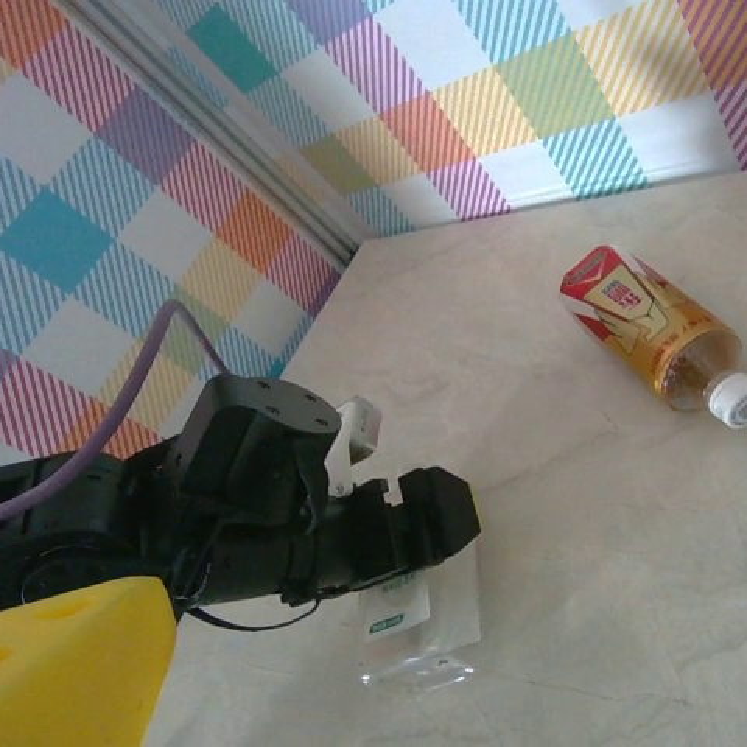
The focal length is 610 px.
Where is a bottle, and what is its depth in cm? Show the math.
Position in the image: (682, 350)
Edge pixels: (637, 372), (698, 305)
Apparent size = √((698 - 637)² + (372 - 305)²) = 91 px
True size ≈ 5.9 cm
Depth = focal length · true size / apparent size = 610 · 5.9 / 91 = 39.5 cm
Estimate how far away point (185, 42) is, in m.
0.710
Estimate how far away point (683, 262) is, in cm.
50.9
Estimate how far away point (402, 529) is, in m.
0.388
